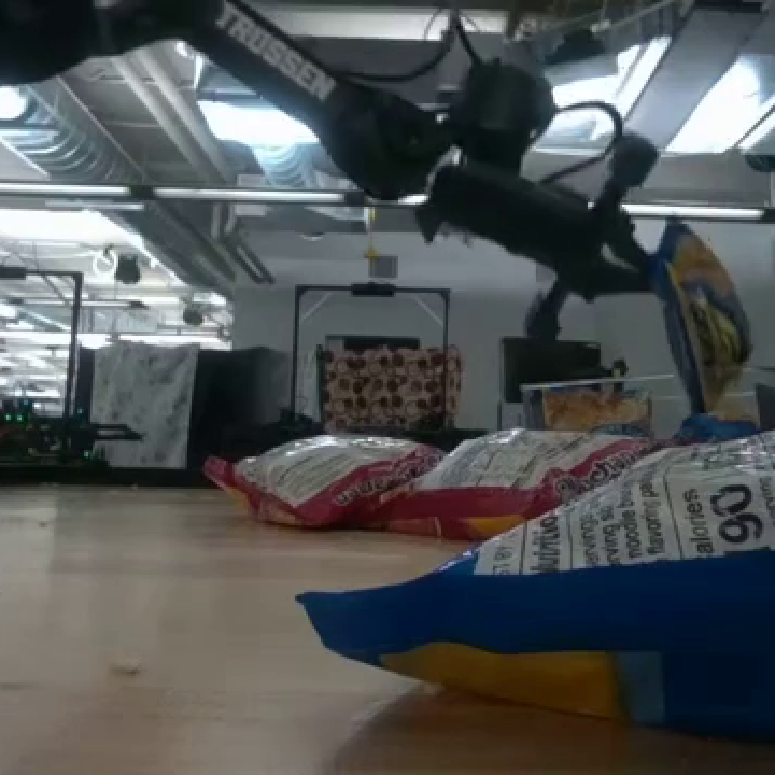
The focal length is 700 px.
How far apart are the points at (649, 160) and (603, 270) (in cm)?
9.0
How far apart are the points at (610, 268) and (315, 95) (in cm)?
26.3
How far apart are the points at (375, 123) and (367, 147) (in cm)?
1.9
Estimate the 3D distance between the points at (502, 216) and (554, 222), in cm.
4.0
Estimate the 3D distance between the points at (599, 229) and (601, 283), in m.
0.042
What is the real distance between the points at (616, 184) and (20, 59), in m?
0.411
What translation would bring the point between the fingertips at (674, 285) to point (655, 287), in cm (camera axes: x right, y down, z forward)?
-1.9, 0.3, -1.0
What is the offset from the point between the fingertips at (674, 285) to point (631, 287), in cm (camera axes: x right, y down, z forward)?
-4.1, 0.4, -1.7
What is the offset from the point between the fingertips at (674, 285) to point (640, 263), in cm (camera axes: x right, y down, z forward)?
-3.7, -1.3, -2.8
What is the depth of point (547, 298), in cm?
59.1
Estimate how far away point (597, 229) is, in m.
0.548
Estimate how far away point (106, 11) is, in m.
0.508
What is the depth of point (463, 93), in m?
0.566
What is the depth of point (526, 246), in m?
0.550
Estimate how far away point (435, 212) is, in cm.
53.2
